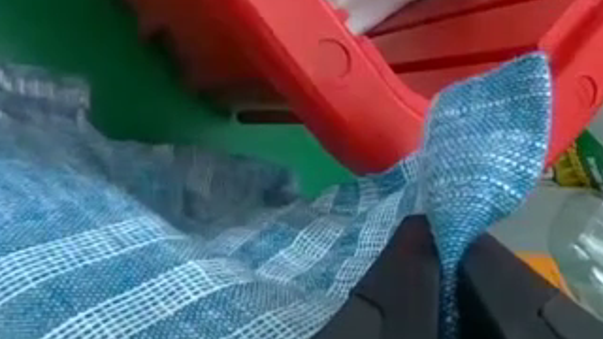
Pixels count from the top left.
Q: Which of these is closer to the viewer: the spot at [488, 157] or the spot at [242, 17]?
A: The spot at [488, 157].
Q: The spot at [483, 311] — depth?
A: About 0.070 m.
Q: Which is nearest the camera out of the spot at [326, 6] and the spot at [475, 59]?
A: The spot at [326, 6].
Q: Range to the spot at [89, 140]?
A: About 0.305 m.
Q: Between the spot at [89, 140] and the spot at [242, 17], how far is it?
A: About 0.196 m.
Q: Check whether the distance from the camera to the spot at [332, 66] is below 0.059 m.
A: No.
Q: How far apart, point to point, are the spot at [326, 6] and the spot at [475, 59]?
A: About 0.082 m.
